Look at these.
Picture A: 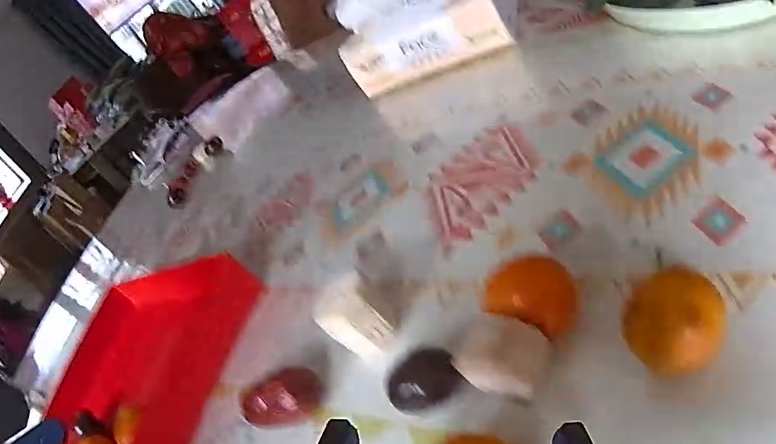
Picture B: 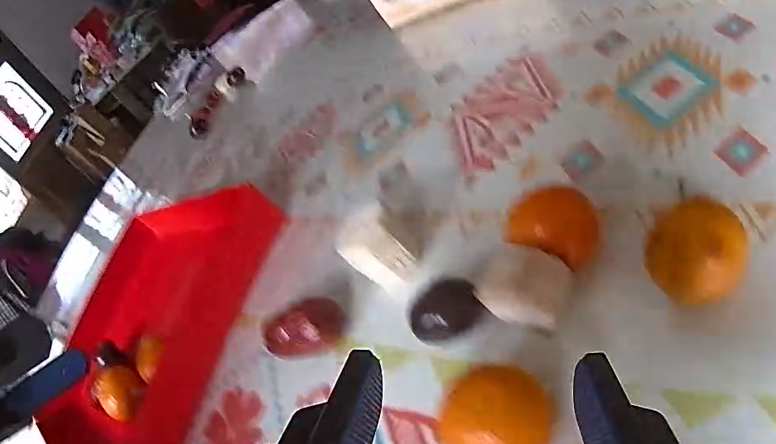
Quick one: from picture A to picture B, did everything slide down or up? Up
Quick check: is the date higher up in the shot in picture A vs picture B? No
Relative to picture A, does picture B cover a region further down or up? Down
